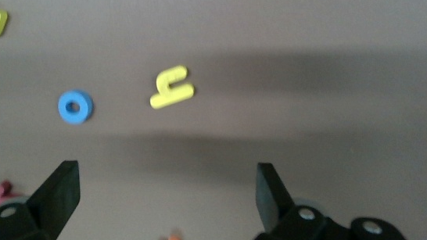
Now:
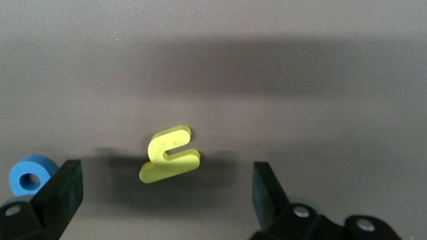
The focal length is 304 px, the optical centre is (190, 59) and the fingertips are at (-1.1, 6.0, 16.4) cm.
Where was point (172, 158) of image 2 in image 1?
[174, 90]
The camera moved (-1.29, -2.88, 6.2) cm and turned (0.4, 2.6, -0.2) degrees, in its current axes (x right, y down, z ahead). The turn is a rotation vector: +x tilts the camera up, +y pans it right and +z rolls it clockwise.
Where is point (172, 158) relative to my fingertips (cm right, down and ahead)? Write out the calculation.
In image 1: (174, 90)
Lens distortion: small
Corrected for the turn = (174, 90) rotated by (-0.4, -2.6, 0.2) degrees = (160, 92)
Shift in y = 92 - 158 = -66 px
Pixels from centre = 92 - 59 = 33 px
Depth = (focal length × move down - pixels from centre × move ahead) / shift = (304 × (-2.88) - 33 × 6.2) / (-66) = (-875.52 - 204.6) / (-66) = -1080.12 / (-66) = 16.4 cm
Right of the camera = (x - centre x) × depth / focal length = (172 - 190) × 16.4 / 304 = -1.0 cm
Down from the camera = (y - centre y) × depth / focal length = (158 - 59) × 16.4 / 304 = 5.3 cm
Offset = (right, down, depth) - fingertips = (-1.0, 5.3, 16.4) - (-1.1, 6.0, 16.4) = (0.1, -0.7, 0.0) cm
Would closing now pinch that exact spot? yes
